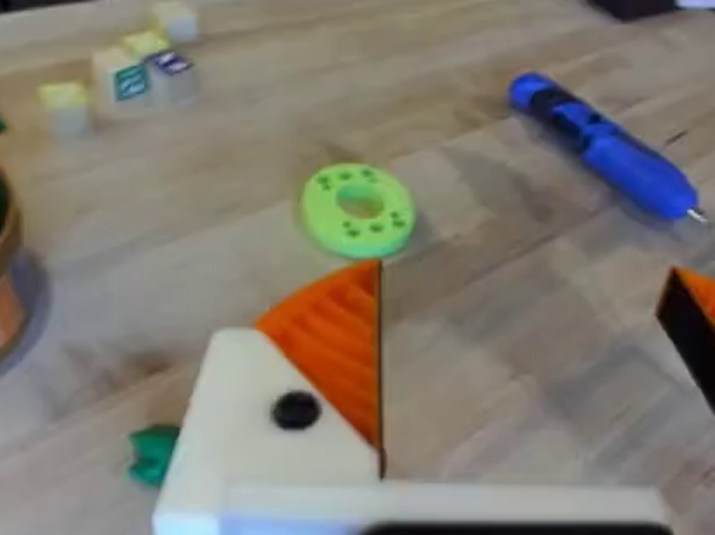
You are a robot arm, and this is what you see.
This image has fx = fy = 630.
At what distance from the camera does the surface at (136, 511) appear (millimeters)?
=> It's roughly 344 mm from the lens.
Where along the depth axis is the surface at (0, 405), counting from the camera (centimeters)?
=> It's roughly 36.5 cm from the lens.
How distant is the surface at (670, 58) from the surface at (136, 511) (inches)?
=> It's about 30.5 in.
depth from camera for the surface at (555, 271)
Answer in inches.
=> The surface at (555, 271) sits about 20.1 in away.
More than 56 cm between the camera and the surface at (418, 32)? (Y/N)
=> Y
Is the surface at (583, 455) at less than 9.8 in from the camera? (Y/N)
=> N
